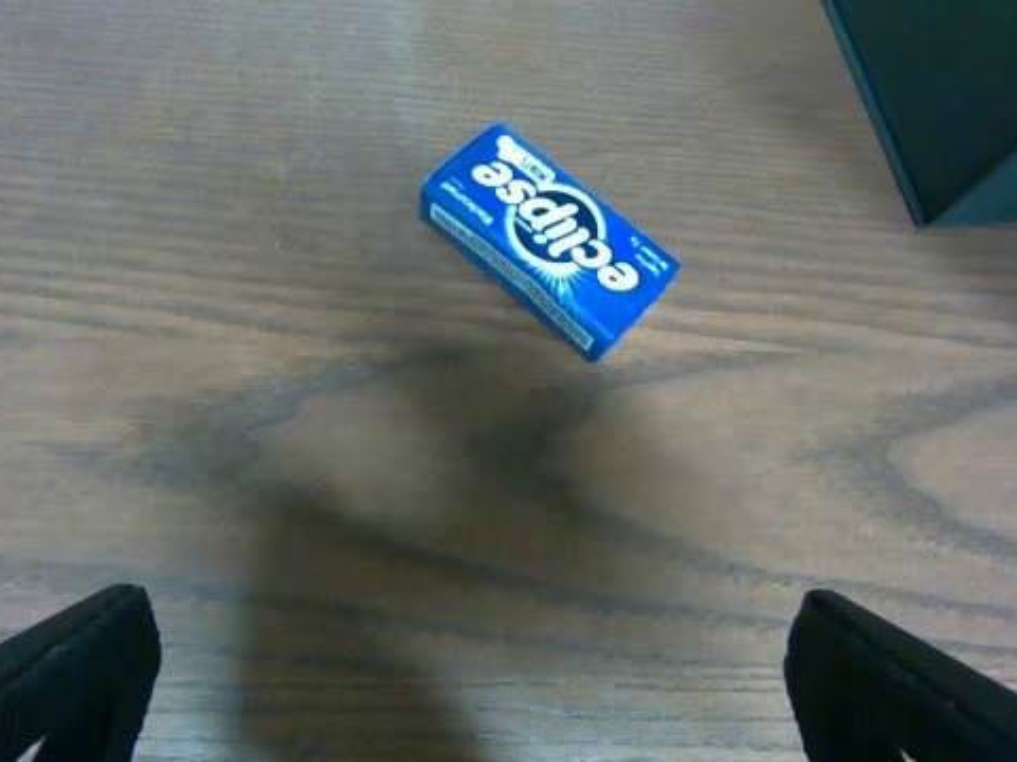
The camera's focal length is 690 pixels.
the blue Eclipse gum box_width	39 mm
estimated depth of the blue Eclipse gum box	209 mm
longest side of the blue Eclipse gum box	77 mm
